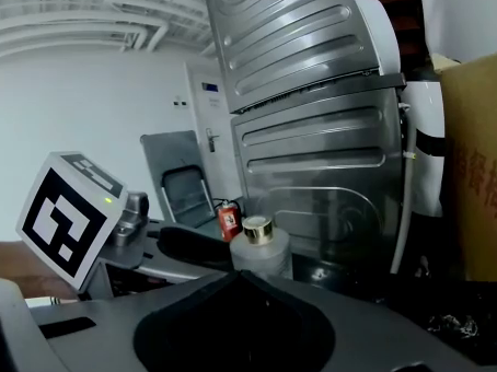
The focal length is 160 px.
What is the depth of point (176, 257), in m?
0.127
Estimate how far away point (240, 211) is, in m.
1.023
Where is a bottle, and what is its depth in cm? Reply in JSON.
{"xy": [259, 251], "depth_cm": 15.0}
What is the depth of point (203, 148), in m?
2.100
